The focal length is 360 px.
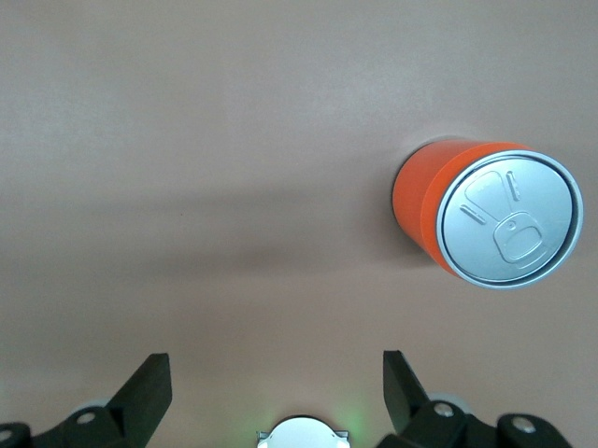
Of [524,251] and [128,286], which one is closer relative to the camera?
[524,251]

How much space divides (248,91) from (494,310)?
22.59 inches

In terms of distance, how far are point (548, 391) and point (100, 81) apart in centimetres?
97.4

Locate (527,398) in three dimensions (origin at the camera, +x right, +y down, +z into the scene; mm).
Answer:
(435, 332, 688)

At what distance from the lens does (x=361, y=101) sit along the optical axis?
0.573 metres

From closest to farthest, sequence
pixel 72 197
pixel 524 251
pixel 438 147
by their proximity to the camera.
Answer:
pixel 524 251 → pixel 438 147 → pixel 72 197

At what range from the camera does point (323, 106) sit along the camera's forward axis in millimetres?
577

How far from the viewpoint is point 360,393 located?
2.296ft

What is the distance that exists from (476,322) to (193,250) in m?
0.527

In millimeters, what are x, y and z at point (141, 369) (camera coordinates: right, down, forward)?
(-70, 63, 158)

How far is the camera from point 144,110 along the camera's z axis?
58.7 cm

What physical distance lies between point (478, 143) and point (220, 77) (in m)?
0.393

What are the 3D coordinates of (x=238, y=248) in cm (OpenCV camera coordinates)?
(-11.0, 4.1, 63.8)

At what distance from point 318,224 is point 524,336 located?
435mm

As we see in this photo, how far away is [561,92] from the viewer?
558 mm

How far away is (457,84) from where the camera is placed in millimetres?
561

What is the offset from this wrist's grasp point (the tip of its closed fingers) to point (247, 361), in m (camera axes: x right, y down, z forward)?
(-0.093, 0.202, 0.529)

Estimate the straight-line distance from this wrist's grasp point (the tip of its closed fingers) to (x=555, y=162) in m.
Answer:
0.392

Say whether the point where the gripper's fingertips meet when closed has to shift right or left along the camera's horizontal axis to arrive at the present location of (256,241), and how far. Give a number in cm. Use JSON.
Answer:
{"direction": "left", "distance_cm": 6.8}

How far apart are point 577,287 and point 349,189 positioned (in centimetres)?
44.2

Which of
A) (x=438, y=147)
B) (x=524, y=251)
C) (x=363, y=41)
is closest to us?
(x=524, y=251)

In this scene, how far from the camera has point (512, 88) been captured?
1.835 feet

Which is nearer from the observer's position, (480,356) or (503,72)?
(503,72)

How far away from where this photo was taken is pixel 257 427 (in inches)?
28.68

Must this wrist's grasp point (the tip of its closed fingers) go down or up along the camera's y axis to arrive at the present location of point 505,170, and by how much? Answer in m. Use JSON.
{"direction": "up", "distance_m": 0.120}

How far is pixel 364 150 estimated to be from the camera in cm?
59.1

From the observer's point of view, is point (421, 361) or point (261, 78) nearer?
point (261, 78)
